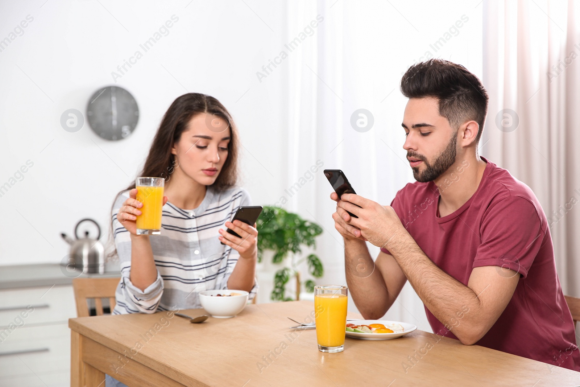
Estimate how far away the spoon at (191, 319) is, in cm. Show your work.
Edge pixels: (173, 313), (208, 317)
Physical span parallel to the image plane: about 9.4 cm
Span in the image = sqrt((208 - 173)^2 + (317 - 313)^2) = 35 px
Focal length: about 510 px
Distance = focal length * physical span / span in the image = 510 * 9.4 / 35 = 137.0 cm
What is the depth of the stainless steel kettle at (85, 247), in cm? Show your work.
Edge pixels: (85, 218), (85, 273)
Physical span parallel to the image plane: about 29.4 cm
Span in the image = 273 - 218 = 55 px
Distance = focal length * physical span / span in the image = 510 * 29.4 / 55 = 272.6 cm
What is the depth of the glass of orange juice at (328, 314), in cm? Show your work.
Edge pixels: (330, 285), (330, 352)
Physical span parallel to the image plane: about 14.4 cm
Span in the image = 352 - 285 = 67 px
Distance = focal length * physical span / span in the image = 510 * 14.4 / 67 = 109.6 cm
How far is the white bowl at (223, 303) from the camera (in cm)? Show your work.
Edge pixels: (199, 297), (248, 297)
Physical span parallel to the image plane: about 13.9 cm
Span in the image = 248 - 199 = 49 px
Distance = focal length * physical span / span in the image = 510 * 13.9 / 49 = 144.7 cm
